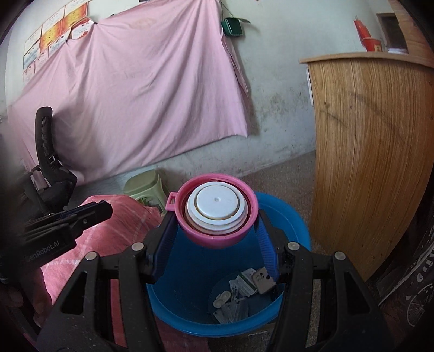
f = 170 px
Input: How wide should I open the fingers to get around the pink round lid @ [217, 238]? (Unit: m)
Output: 0.056 m.
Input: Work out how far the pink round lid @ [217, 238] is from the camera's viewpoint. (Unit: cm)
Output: 9.6 cm.
